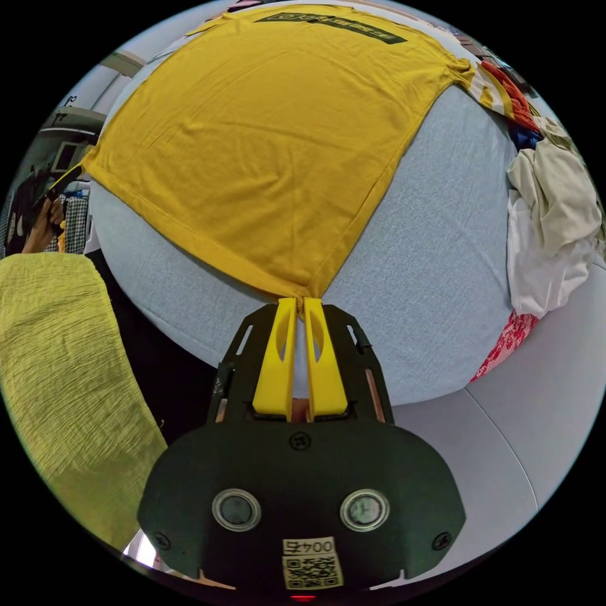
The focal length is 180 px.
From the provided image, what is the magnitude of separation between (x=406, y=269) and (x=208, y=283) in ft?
0.793

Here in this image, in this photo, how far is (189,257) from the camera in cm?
18.8

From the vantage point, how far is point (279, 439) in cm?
4.5

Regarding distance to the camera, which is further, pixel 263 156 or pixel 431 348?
pixel 431 348

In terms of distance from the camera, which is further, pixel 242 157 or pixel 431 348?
pixel 431 348

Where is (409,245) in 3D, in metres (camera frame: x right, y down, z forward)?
(0.125, -0.074, 0.178)

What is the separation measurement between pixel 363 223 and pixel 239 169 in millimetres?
152

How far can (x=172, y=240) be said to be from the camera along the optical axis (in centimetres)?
17.5

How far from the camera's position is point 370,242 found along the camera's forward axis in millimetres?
179

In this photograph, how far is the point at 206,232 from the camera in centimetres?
17.6

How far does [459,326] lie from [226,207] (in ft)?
1.173

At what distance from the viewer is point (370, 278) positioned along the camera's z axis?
0.630ft

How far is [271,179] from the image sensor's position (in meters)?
0.158

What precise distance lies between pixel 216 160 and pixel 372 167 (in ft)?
0.591

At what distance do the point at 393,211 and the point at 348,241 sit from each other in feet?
0.223

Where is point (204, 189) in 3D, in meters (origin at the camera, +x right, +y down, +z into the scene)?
(-0.117, -0.140, 0.159)

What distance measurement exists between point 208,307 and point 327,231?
0.564 feet

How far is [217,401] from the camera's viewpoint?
0.061m

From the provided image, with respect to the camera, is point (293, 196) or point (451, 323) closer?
point (293, 196)

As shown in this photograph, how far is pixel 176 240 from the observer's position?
175mm

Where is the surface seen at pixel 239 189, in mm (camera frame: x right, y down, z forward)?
(-71, -131, 161)
